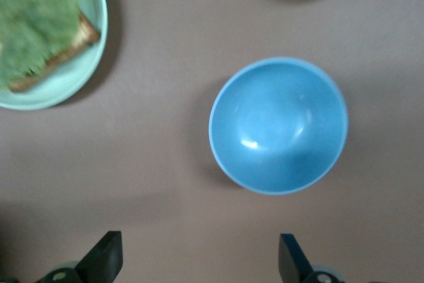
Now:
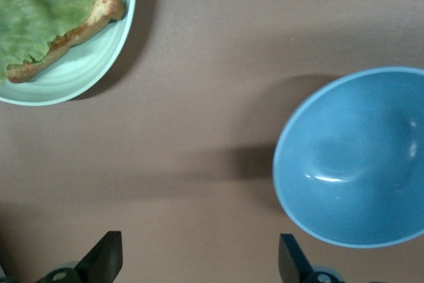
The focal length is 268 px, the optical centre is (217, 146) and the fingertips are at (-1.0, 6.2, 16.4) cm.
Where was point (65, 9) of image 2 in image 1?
[56, 35]
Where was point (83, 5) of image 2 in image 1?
[69, 33]
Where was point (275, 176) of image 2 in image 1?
[210, 141]
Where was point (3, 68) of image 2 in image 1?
[8, 80]
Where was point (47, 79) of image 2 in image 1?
[40, 90]
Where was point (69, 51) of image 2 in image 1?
[58, 69]
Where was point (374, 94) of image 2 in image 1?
[272, 80]
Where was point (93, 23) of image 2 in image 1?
[77, 45]
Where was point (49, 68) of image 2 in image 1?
[42, 81]
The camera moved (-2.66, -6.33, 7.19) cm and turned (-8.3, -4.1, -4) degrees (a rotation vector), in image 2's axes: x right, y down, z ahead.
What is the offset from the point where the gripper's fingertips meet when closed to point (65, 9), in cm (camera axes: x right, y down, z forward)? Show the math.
Match in image 1: (56, 35)
Lens distortion: small
Corrected for the turn = (56, 35) rotated by (8.3, 4.1, 4) degrees = (80, -19)
Disparity in y = -19 - 9 = -28 px
Pixels from centre = -19 - 146 = -165 px
Depth = (focal length * move down - pixels from centre * move ahead) / disparity = (268 * (-6.33) - (-165) * 7.19) / (-28) = (-1696.44 - (-1186.35)) / (-28) = -510.09 / (-28) = 18.2 cm
Right of the camera ~ -10.5 cm
Down from the camera ~ -9.5 cm
Offset = (right, down, depth) - fingertips = (-10.5, -9.5, 18.2) - (-1.0, 6.2, 16.4) = (-9.5, -15.7, 1.8) cm
Is that point where the fingertips would close? no
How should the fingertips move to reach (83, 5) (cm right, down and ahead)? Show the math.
Match in image 1: (69, 33)
Lens distortion: small
Corrected for the turn = (69, 33) rotated by (8.3, 4.1, 4) degrees = (93, -21)
Disparity in y = -21 - 5 = -26 px
Pixels from centre = -21 - 146 = -167 px
Depth = (focal length * move down - pixels from centre * move ahead) / disparity = (268 * (-6.33) - (-167) * 7.19) / (-26) = (-1696.44 - (-1200.73)) / (-26) = -495.71 / (-26) = 19.1 cm
Right of the camera ~ -9.6 cm
Down from the camera ~ -10.2 cm
Offset = (right, down, depth) - fingertips = (-9.6, -10.2, 19.1) - (-1.0, 6.2, 16.4) = (-8.6, -16.4, 2.7) cm
Is that point where the fingertips would close? no
